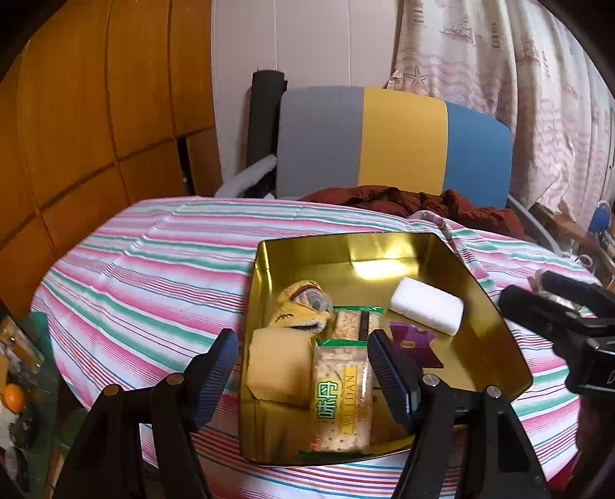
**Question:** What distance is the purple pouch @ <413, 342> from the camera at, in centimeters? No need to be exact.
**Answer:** around 20 centimeters

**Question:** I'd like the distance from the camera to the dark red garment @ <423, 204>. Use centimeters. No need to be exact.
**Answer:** around 78 centimeters

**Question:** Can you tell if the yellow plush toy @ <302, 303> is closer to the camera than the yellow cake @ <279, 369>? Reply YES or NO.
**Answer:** NO

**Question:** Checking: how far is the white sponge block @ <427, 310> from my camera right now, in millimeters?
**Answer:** around 251 millimeters

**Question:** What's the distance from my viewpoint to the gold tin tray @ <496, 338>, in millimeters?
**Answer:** around 195 millimeters

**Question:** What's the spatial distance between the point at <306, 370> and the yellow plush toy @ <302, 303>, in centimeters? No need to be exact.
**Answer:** around 7 centimeters

